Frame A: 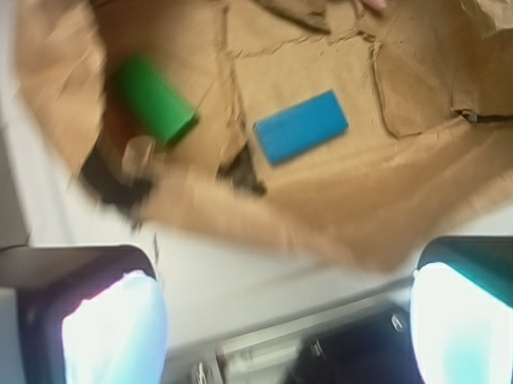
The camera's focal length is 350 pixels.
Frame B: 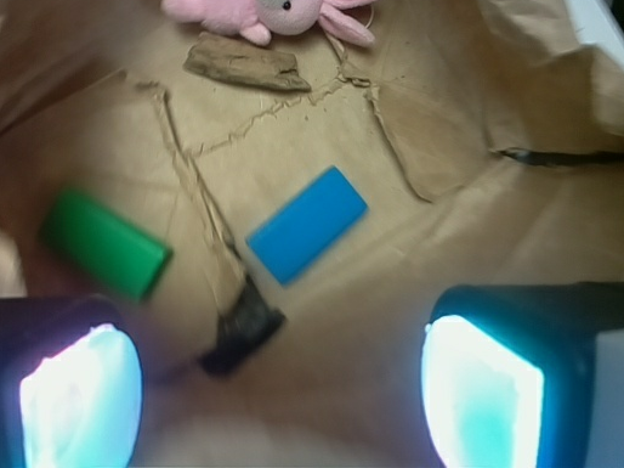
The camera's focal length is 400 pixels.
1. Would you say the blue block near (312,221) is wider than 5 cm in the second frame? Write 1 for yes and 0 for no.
0
